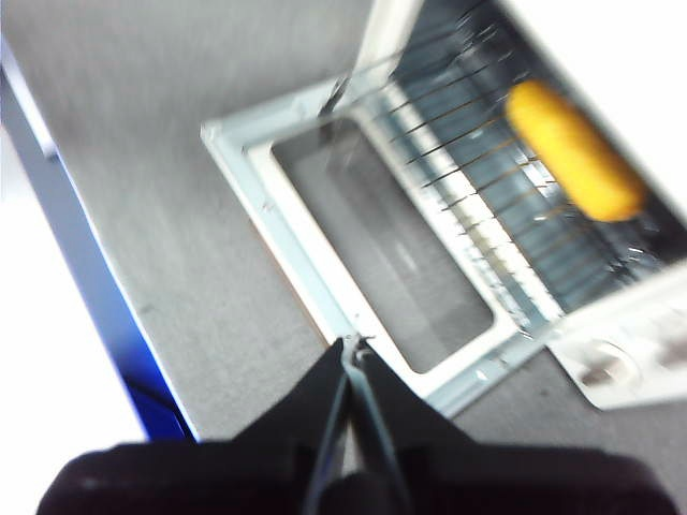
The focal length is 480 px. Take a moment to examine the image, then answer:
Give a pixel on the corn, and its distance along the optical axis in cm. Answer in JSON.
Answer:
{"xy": [574, 150], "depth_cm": 36.7}

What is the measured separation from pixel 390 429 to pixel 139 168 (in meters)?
0.387

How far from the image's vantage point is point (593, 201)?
0.367 metres

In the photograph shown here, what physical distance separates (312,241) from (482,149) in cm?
20.6

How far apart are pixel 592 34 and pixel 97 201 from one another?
14.45 inches

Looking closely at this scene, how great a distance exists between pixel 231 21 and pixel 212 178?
18.0 centimetres

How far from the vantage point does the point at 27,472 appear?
31.0 cm

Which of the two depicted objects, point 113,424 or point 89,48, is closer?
point 113,424

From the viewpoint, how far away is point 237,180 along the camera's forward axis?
38.2cm

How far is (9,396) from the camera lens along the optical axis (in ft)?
1.061

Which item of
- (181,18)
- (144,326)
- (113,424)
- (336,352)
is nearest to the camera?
(336,352)

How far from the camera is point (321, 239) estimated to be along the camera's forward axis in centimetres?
38.0

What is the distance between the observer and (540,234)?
45.2cm

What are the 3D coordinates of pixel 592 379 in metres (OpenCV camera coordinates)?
(0.170, 0.088, 0.345)

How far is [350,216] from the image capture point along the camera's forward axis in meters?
0.437

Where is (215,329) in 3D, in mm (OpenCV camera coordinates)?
(-105, 57, 372)

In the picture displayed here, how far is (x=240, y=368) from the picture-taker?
366 millimetres

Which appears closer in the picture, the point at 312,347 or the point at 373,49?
the point at 312,347
